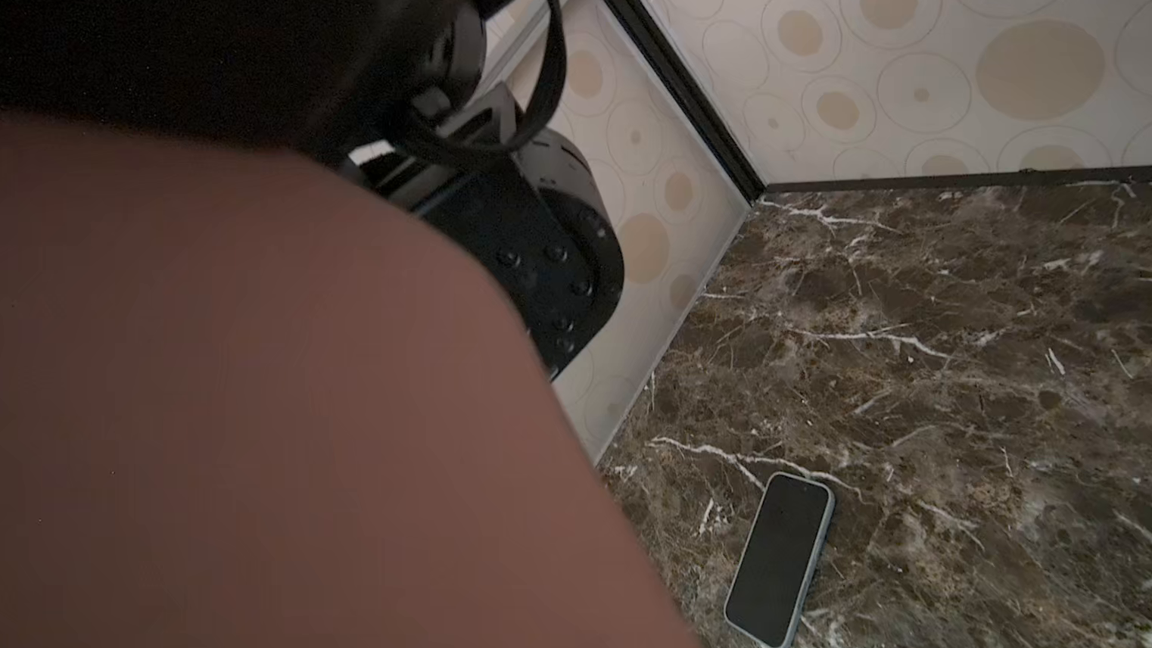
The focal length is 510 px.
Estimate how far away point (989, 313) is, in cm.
50.0
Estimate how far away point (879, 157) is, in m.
0.694
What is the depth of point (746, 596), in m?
0.499
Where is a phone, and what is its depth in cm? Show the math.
Pixel: (792, 521)
Endpoints: (743, 551), (812, 573)
Apparent size = sqrt((812 - 743)^2 + (573 - 551)^2) = 72 px
Real size: about 7.1 cm
Distance from the camera = focal length * real size / apparent size = 510 * 7.1 / 72 = 50.3 cm
